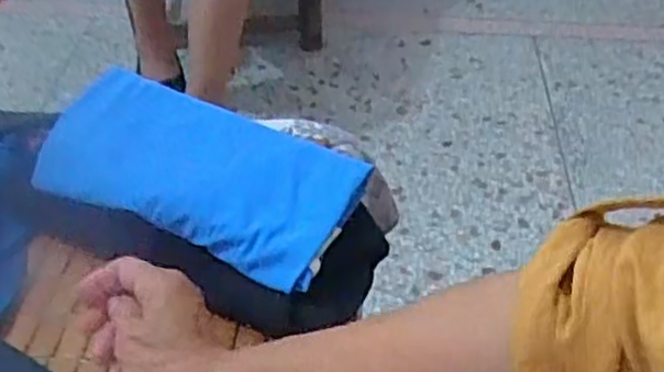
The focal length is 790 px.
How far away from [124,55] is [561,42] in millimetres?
971

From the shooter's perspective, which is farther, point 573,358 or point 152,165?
point 152,165

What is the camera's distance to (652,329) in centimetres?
30.5

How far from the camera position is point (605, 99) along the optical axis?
1.619 metres

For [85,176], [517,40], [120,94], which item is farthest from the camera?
[517,40]

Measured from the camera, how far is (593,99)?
1625 millimetres

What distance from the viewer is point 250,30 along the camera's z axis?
166.5 centimetres

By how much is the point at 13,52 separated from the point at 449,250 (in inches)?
43.13

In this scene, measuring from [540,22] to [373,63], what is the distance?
44.8 centimetres

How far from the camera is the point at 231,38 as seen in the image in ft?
5.124

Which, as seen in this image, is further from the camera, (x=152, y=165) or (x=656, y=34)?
(x=656, y=34)

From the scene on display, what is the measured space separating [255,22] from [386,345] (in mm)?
1351

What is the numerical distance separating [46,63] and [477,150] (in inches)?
37.34

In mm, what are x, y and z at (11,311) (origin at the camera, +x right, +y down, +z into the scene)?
(-242, 95, 602)

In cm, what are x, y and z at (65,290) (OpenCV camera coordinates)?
(-20.6, 8.1, 61.6)

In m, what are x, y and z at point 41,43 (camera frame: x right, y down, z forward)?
(-0.650, -0.319, 1.798)

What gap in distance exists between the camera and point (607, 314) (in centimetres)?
32.4

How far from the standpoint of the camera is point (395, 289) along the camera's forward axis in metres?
1.219

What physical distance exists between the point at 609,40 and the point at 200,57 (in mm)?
932

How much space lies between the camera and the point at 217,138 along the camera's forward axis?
63.4 centimetres

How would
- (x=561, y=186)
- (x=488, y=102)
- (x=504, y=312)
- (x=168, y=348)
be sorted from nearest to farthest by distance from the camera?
(x=504, y=312) → (x=168, y=348) → (x=561, y=186) → (x=488, y=102)

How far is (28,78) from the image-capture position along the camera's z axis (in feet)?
5.587

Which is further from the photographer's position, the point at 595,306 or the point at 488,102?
the point at 488,102
